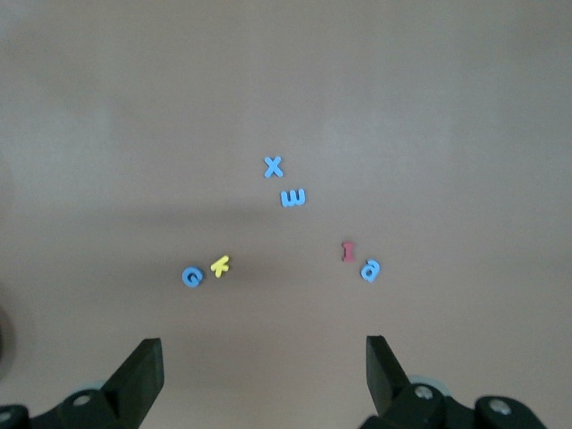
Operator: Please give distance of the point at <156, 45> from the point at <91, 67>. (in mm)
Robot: Just about 110 millimetres.
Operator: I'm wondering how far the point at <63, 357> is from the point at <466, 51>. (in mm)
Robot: 828 millimetres
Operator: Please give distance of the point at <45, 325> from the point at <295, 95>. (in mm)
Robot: Just about 573 millimetres.
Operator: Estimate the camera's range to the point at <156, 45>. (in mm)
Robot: That's 532 millimetres.
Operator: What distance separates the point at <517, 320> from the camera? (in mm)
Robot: The depth is 565 millimetres.
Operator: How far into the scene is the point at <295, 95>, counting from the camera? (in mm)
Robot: The depth is 537 millimetres.
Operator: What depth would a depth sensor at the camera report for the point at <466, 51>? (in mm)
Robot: I'd estimate 520 millimetres.
